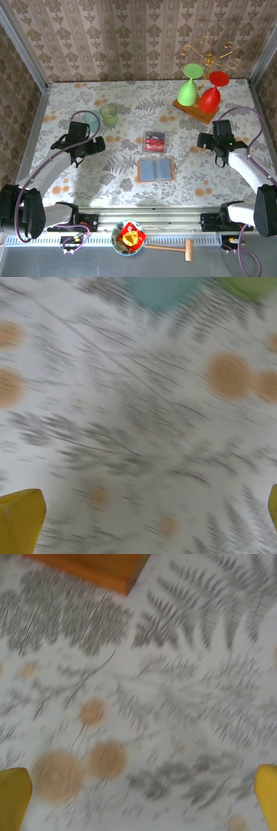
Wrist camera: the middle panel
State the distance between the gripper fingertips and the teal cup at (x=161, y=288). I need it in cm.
12.9
